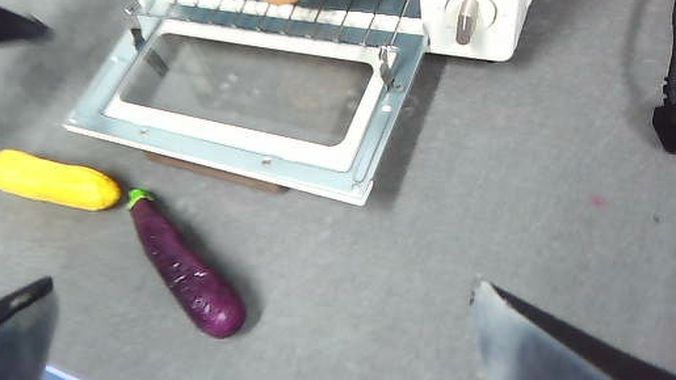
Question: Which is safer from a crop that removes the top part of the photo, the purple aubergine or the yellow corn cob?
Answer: the purple aubergine

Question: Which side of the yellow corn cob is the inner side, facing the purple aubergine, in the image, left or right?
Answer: right

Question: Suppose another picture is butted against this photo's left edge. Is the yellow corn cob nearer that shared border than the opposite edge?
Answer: yes

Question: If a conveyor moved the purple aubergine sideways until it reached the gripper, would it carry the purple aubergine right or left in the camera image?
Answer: right

